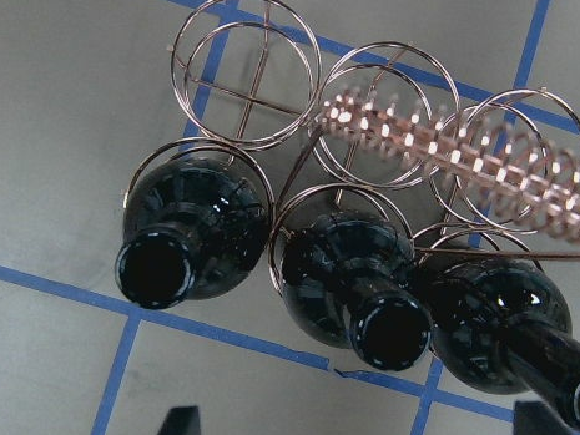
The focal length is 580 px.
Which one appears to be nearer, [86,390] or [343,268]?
[343,268]

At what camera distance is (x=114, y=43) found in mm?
437

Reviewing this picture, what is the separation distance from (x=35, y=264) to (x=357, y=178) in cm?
25.1

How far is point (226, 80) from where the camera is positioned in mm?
441

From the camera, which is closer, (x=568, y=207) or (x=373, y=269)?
(x=568, y=207)

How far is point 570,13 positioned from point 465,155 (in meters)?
0.397

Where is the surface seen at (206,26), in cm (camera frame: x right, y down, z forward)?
(-6.3, -14.5, 43.9)

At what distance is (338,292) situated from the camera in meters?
0.253

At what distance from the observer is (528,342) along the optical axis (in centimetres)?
24.0

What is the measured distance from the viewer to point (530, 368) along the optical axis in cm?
23.0

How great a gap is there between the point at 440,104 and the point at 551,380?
0.281 m

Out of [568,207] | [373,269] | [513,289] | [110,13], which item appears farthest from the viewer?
[110,13]

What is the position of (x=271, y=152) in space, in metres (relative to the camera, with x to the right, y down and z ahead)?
(-0.014, -0.050, 0.444)

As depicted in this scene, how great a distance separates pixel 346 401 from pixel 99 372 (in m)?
0.191

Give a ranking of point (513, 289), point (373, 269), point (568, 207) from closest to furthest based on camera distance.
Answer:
point (568, 207) → point (373, 269) → point (513, 289)

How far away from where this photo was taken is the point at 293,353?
0.451 metres

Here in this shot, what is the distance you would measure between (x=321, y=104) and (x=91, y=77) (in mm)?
174

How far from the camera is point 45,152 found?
1.440 ft

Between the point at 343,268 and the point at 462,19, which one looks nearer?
the point at 343,268

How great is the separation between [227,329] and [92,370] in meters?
0.105

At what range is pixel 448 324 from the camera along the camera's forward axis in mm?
292

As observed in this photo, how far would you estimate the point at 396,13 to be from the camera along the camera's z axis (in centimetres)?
44.3

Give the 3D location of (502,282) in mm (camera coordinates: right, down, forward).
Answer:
(107, 33, 287)
